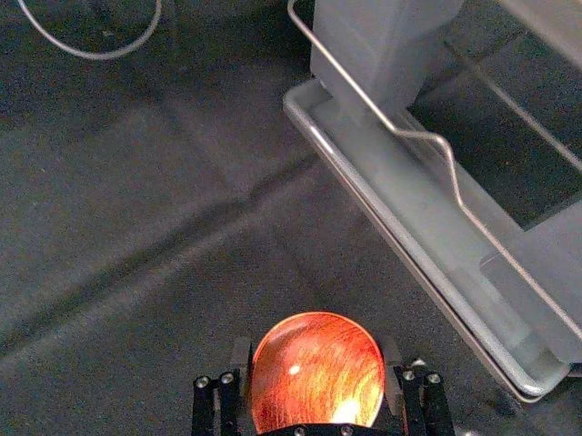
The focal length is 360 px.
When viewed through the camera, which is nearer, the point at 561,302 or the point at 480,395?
the point at 561,302

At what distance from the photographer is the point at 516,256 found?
0.156m

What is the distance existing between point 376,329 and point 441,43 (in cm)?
15.8

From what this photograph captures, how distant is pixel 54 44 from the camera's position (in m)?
0.285

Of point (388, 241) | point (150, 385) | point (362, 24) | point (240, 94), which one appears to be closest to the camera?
point (362, 24)

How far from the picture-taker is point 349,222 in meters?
0.237

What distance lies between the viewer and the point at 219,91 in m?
0.275

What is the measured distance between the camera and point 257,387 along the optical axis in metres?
0.162

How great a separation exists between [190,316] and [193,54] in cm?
20.7

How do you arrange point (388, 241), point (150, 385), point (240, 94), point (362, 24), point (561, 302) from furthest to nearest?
point (240, 94), point (388, 241), point (150, 385), point (362, 24), point (561, 302)

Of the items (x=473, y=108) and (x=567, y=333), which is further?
(x=473, y=108)

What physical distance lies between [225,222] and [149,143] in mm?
84

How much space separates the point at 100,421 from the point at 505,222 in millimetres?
264

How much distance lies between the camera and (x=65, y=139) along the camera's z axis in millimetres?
253

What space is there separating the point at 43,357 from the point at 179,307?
0.257 feet

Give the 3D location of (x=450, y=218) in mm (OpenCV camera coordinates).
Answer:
(103, 0, 230)

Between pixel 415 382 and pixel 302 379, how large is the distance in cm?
5.4

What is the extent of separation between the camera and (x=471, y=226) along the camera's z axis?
0.749ft

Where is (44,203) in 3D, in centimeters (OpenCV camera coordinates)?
(-16.2, -1.0, 23.4)

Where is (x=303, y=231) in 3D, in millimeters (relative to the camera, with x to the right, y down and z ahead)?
(8, 8, 234)

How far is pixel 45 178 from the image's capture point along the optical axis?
241 millimetres

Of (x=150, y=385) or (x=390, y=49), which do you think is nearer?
(x=390, y=49)

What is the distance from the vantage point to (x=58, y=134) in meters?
0.254
